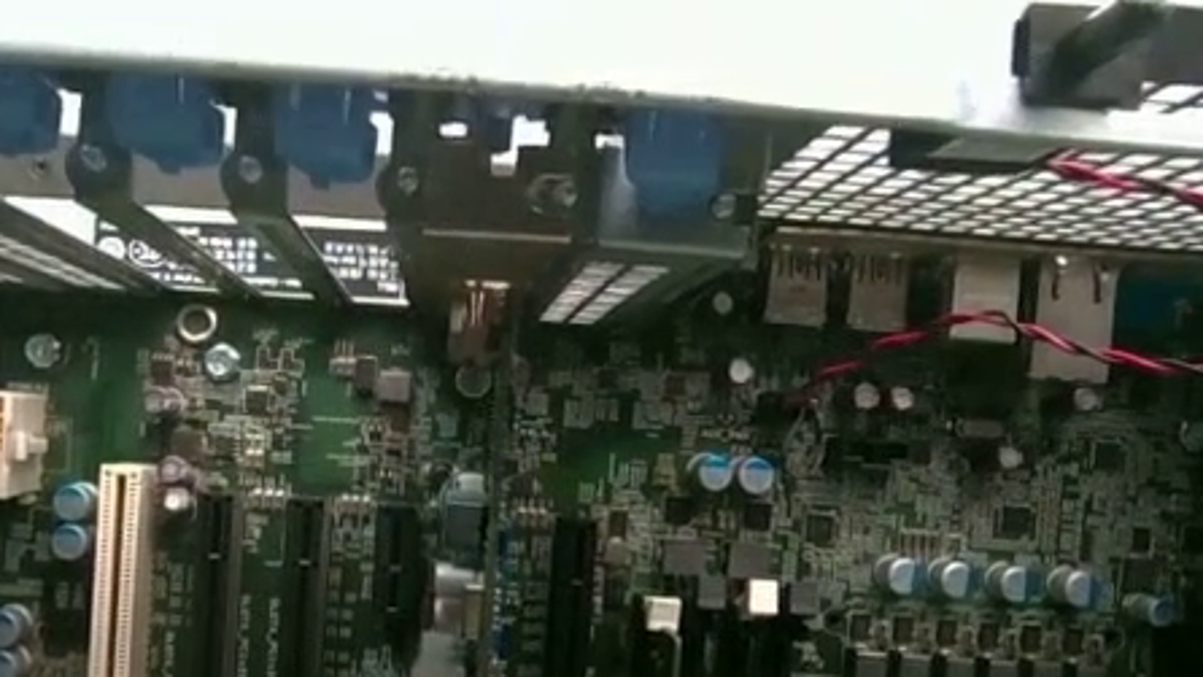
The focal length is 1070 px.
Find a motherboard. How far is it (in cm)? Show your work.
Location: (810, 635)
Opposite edges: (29, 610), (1147, 652)
Apparent size = √((1147 - 29)² + (652 - 610)²) = 1119 px
True size ≈ 26.4 cm
Distance = focal length · true size / apparent size = 1070 · 26.4 / 1119 = 25.2 cm
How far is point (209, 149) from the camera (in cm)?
13.1
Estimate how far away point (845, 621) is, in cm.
24.8
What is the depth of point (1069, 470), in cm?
24.8
